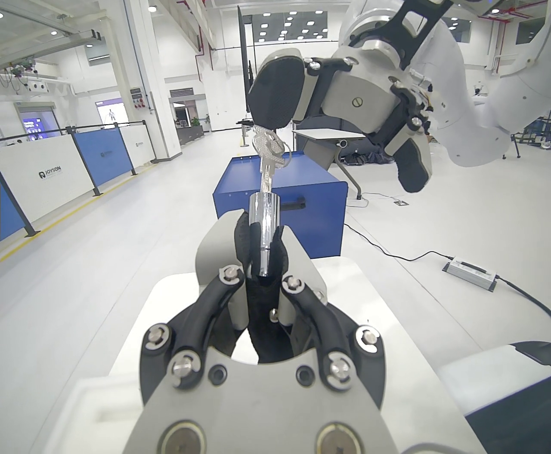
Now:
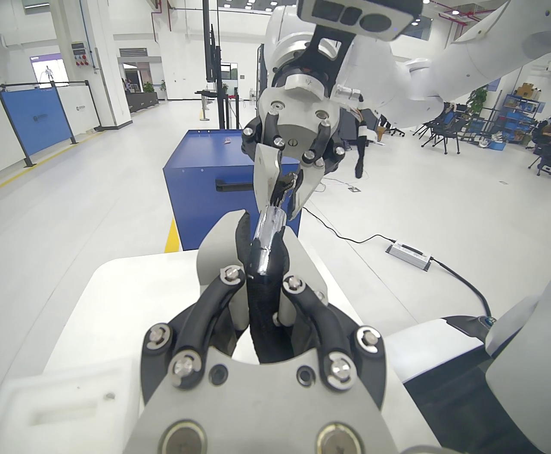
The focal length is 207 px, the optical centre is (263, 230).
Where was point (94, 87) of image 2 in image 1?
[150, 125]
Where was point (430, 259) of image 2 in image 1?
[496, 277]
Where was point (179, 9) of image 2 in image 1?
[219, 49]
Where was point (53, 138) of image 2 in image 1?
[117, 171]
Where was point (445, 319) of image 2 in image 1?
[514, 345]
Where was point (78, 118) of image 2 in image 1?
[137, 152]
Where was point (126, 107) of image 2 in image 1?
[177, 141]
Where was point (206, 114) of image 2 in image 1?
[246, 141]
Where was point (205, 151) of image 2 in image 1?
[247, 176]
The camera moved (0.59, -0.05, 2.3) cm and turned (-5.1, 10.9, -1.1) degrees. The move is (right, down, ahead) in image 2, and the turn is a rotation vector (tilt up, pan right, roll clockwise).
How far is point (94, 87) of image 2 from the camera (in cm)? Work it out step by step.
Same point in image 1: (150, 125)
Lens distortion: too large to triangulate
Estimated depth ≈ 417.4 cm
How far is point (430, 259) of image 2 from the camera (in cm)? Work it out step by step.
Same point in image 1: (496, 277)
Lens distortion: too large to triangulate
Estimated depth ≈ 144.6 cm
